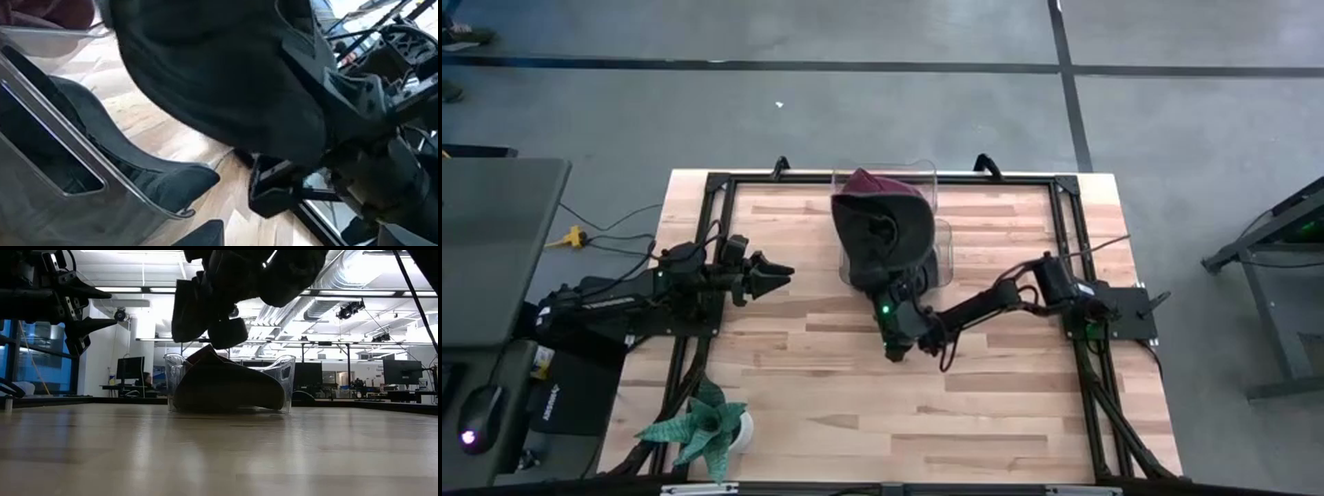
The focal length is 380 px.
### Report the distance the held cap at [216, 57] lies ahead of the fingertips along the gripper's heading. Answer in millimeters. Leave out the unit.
119

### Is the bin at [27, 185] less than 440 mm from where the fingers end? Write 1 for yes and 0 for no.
1

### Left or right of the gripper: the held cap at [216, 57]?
left

